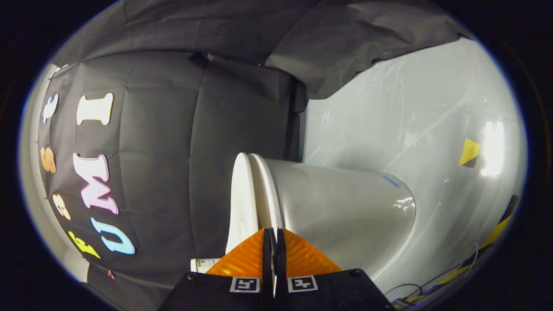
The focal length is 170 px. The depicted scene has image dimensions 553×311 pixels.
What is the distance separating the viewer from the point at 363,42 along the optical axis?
13.59 inches

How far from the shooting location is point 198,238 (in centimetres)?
71.4

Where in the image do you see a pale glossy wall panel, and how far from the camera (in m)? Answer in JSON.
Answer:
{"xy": [408, 123], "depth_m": 0.282}

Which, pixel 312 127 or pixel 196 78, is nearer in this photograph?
pixel 196 78

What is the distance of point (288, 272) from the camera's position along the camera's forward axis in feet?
0.23

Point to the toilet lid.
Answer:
(241, 202)

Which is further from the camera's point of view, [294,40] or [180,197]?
[180,197]

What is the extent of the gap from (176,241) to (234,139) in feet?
2.20

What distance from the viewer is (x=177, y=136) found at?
1.966 feet

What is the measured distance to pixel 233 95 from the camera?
0.65 metres

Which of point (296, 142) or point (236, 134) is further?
point (296, 142)

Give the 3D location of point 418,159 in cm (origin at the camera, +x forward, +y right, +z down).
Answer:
(25.8, 27.8, 0.6)

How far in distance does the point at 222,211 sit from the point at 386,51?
912mm

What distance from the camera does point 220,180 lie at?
2.289 feet

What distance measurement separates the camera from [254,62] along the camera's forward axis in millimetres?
659

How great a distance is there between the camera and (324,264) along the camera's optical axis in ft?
0.25

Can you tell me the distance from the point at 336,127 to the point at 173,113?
2.001ft

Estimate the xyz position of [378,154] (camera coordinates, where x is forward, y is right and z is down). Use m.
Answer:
(0.374, 0.250, -0.005)

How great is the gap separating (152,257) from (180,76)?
1110 millimetres
